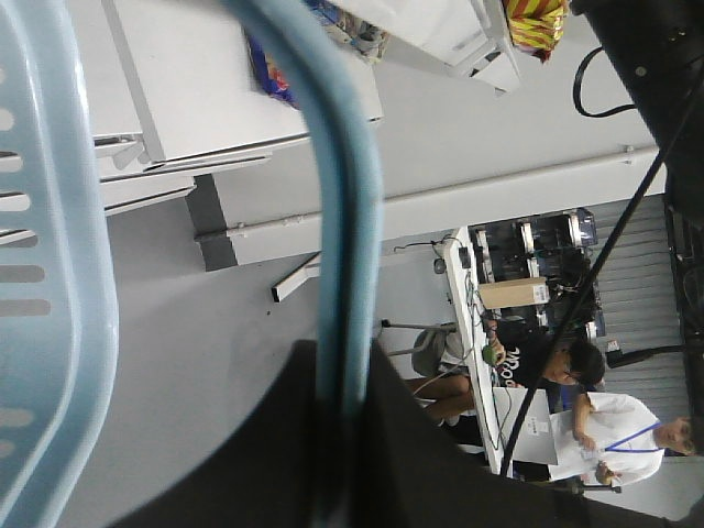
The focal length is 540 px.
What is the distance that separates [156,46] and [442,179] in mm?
952

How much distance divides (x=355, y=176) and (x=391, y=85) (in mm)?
1325

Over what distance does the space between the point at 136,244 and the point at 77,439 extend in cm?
121.1

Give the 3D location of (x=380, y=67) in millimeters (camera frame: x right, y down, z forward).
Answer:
(99, -424, 1344)

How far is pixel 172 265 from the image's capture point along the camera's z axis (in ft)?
4.895

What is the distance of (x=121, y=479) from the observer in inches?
48.41

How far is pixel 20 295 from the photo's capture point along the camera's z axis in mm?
251

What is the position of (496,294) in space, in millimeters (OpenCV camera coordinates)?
(627, 221, 2181)

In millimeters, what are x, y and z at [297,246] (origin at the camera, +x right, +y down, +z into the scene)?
(-120, 22, 1539)

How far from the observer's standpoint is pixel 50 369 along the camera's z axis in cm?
24.5

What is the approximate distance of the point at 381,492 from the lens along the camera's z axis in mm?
64

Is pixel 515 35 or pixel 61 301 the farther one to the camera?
pixel 515 35

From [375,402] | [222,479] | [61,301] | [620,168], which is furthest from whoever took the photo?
[620,168]

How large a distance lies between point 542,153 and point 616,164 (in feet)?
0.542

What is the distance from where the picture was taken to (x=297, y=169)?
147.5cm

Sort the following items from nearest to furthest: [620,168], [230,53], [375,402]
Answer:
[375,402] < [230,53] < [620,168]

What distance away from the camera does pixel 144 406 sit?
1323mm

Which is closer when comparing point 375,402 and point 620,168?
point 375,402

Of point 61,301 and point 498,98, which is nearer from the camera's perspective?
point 61,301

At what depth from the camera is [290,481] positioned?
64 mm

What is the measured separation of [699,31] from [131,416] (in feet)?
4.280

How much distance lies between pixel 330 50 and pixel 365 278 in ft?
0.122

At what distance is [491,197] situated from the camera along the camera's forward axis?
136.7 centimetres
